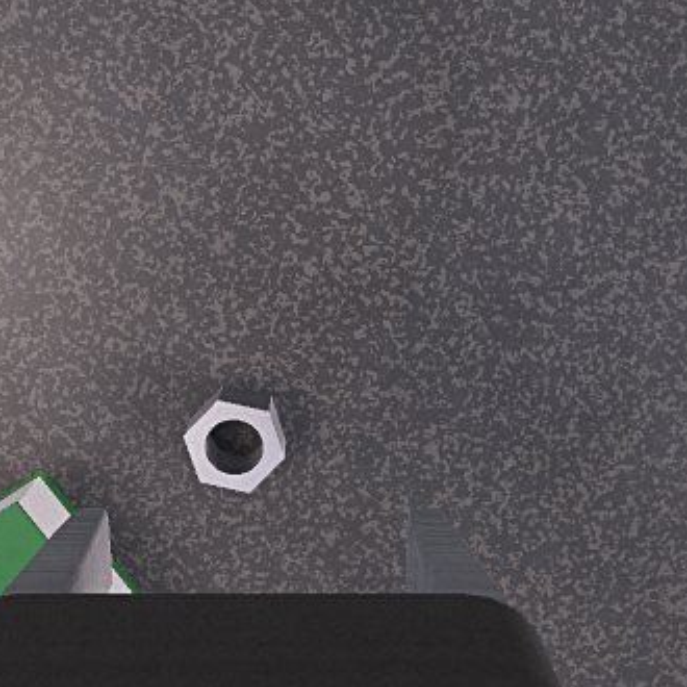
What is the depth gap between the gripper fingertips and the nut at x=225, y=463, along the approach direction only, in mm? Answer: 74 mm
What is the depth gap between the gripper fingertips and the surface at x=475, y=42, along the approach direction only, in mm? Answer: 83 mm
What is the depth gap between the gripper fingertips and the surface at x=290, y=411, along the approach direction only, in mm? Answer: 81 mm
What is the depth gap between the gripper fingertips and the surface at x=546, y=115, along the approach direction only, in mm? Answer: 82 mm
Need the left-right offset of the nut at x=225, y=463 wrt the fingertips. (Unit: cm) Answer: left 1.3 cm
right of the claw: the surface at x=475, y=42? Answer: yes
